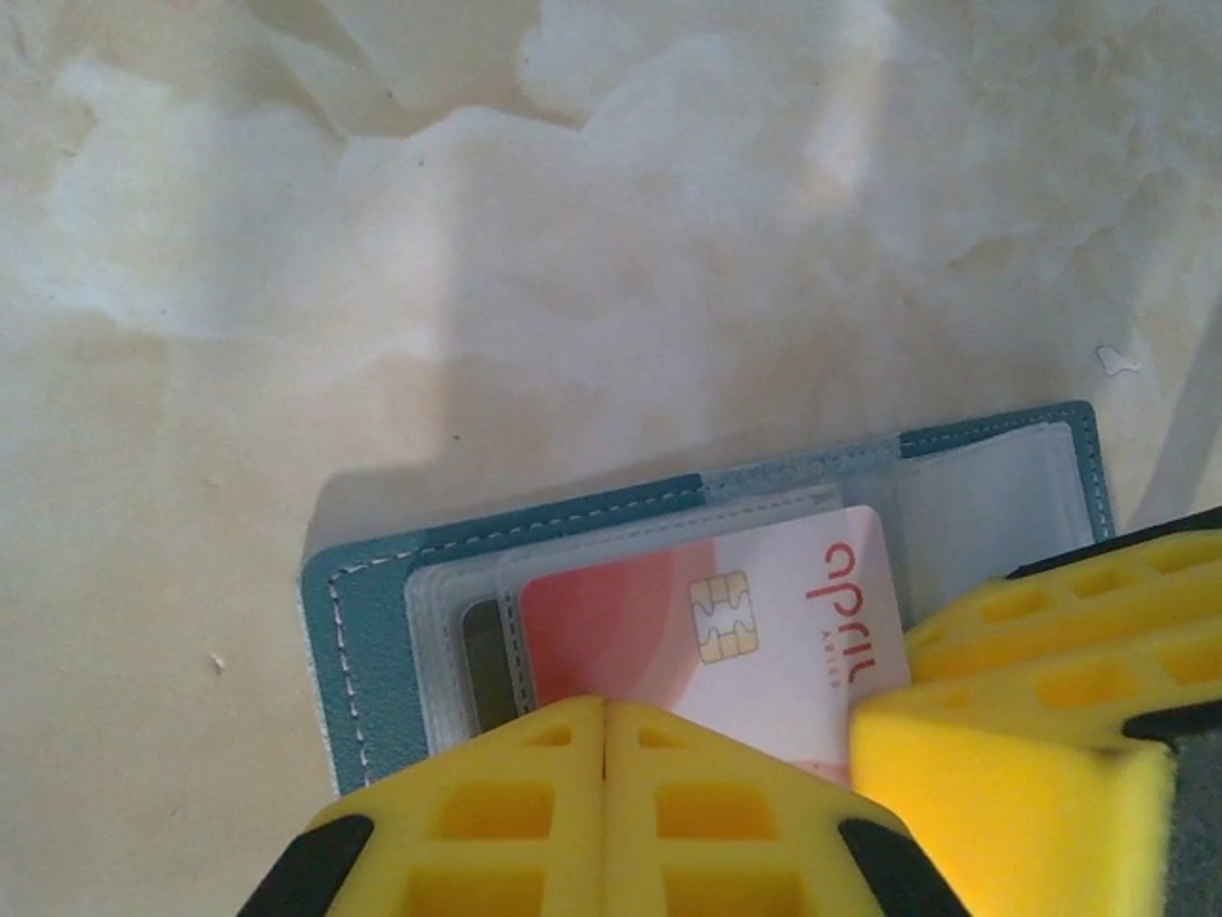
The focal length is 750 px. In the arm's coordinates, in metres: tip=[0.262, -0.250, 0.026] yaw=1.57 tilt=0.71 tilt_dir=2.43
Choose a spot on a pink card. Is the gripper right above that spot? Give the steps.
Pink card: at (631, 633)
Going straight down, the gripper lands at: (556, 712)
Gap right in the picture ≈ 0.004 m
Gap up in the picture ≈ 0.013 m
Picture right, in the arm's axes = (cos(yaw), sin(yaw)) = (cos(1.57), sin(1.57)) = (0.001, 1.000)
Picture up, in the arm's axes = (-sin(yaw), cos(yaw)) = (-1.000, 0.001)
Move = gap right · picture right + gap up · picture up = 0.004 · (0.001, 1.000) + 0.013 · (-1.000, 0.001) = (-0.013, 0.004) m
New position = tip + move = (0.262, -0.250) + (-0.013, 0.004) = (0.249, -0.246) m
Distance to move = √((-0.013)² + 0.004²) = 0.014 m
Lined up (within 0.02 m)? 0.014 < 0.02, so yes
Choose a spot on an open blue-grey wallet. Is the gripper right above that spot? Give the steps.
Open blue-grey wallet: at (373, 619)
Going straight down, the gripper lands at: (556, 712)
Gap right in the picture ≈ -0.027 m
Gap up in the picture ≈ 0.015 m
Picture right, in the arm's axes = (cos(yaw), sin(yaw)) = (cos(1.57), sin(1.57)) = (0.001, 1.000)
Picture up, in the arm's axes = (-sin(yaw), cos(yaw)) = (-1.000, 0.001)
Move = gap right · picture right + gap up · picture up = -0.027 · (0.001, 1.000) + 0.015 · (-1.000, 0.001) = (-0.015, -0.027) m
New position = tip + move = (0.262, -0.250) + (-0.015, -0.027) = (0.247, -0.277) m
Distance to move = √((-0.015)² + (-0.027)²) = 0.031 m
Lined up (within 0.02 m)? 0.031 ≥ 0.02, so no
